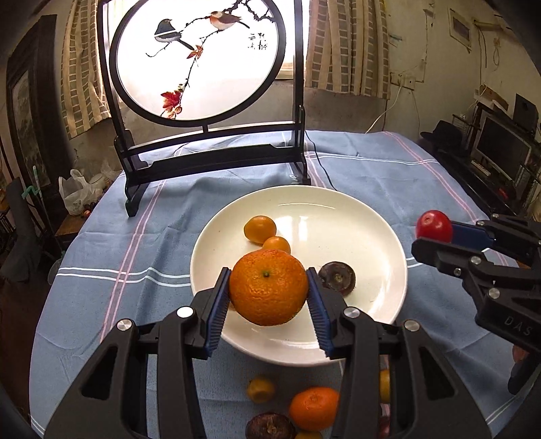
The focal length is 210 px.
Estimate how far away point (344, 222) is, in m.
0.290
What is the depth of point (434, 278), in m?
0.216
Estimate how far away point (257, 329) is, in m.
0.189
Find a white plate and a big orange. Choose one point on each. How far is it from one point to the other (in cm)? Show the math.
White plate: at (388, 243), depth ~ 23.6 cm
Big orange: at (268, 287), depth ~ 9.4 cm
Difference across the image ~ 15.6 cm
Depth difference = 23.6 - 9.4 = 14.2 cm
Total distance = sqrt(difference across the image**2 + depth difference**2) = sqrt(15.6**2 + 14.2**2) = 21.1 cm
